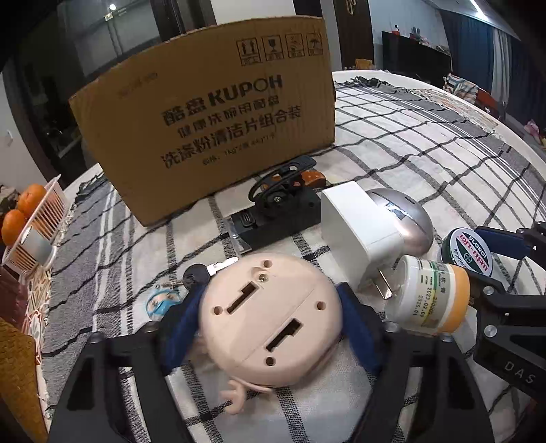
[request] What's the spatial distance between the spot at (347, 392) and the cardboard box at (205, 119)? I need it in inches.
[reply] 8.0in
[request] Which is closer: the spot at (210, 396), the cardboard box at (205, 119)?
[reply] the spot at (210, 396)
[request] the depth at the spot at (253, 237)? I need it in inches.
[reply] 5.5in
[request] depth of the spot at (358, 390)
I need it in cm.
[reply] 8.0cm
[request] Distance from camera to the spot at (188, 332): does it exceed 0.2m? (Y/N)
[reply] N
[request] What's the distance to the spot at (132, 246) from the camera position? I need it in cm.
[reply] 17.7cm
